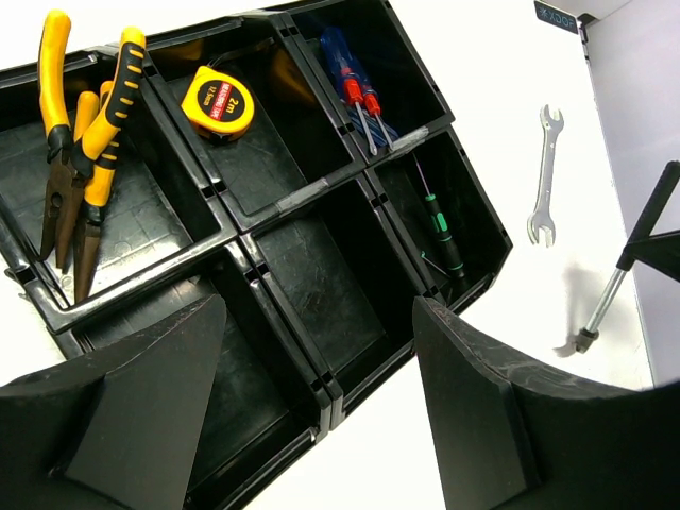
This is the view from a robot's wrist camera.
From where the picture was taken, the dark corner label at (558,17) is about 0.674 m away.
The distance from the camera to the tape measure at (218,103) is 0.349 m.
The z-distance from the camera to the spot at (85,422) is 0.069 m.
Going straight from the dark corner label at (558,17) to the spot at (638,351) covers 0.542 m.
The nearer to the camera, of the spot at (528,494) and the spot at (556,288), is the spot at (528,494).
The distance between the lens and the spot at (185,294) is 0.335 m.
